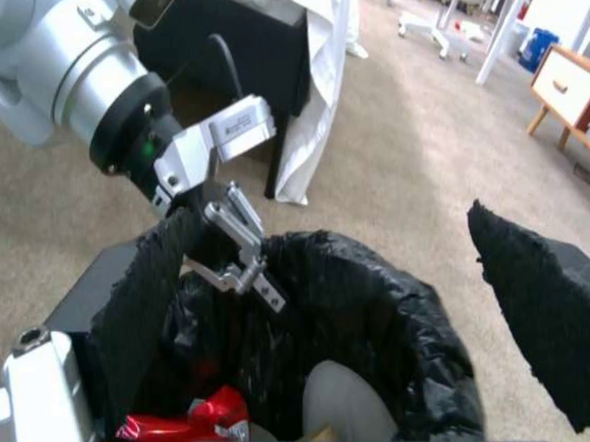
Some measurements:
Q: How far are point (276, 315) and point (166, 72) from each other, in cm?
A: 64.4 cm.
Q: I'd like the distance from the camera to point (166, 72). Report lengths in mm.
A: 764 mm.
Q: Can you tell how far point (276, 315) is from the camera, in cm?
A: 26.4 cm.
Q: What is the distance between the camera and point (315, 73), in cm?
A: 70.4 cm.
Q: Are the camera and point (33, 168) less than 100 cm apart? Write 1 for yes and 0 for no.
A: 1
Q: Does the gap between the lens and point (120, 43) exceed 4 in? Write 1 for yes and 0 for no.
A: 1
